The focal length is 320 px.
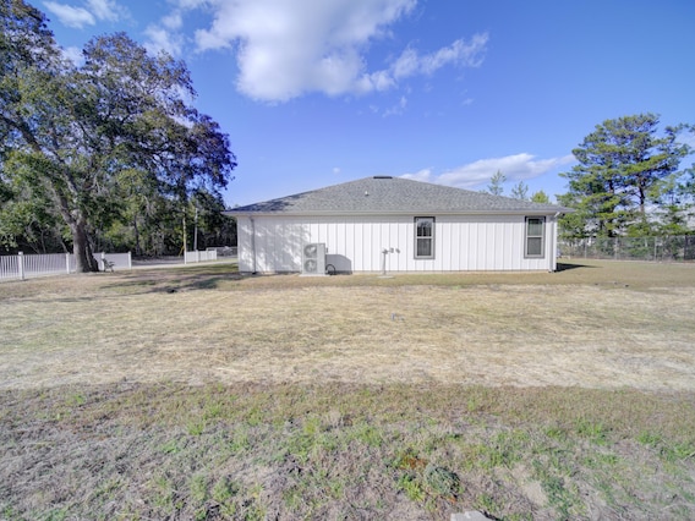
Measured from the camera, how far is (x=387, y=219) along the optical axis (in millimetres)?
12590

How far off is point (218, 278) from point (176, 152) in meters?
7.36

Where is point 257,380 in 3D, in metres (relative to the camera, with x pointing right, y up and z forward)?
(-0.85, -1.14, 3.04)

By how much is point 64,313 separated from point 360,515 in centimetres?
726

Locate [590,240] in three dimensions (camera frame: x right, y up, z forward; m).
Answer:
(19.12, 1.58, 24.98)

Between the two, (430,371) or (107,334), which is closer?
(430,371)

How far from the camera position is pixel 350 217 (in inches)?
497

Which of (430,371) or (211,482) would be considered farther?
(430,371)

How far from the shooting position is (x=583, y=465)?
1837 mm

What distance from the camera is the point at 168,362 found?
3.56m

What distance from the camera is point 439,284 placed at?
9.63 m

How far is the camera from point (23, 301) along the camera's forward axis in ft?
25.1

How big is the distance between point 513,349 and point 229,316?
468cm

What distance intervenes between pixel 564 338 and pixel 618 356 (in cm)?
72

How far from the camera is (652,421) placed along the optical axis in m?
2.28

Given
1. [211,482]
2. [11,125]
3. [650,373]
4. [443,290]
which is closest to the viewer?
[211,482]

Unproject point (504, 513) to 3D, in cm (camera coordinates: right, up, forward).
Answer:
(74, -120, 151)

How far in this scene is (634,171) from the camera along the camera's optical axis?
2433 centimetres

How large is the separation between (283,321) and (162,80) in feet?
45.9

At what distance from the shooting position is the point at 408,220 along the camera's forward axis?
12.6 meters

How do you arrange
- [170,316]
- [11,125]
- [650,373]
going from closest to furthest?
1. [650,373]
2. [170,316]
3. [11,125]

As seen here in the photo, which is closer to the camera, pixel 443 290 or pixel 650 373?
pixel 650 373

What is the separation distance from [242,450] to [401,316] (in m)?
4.13
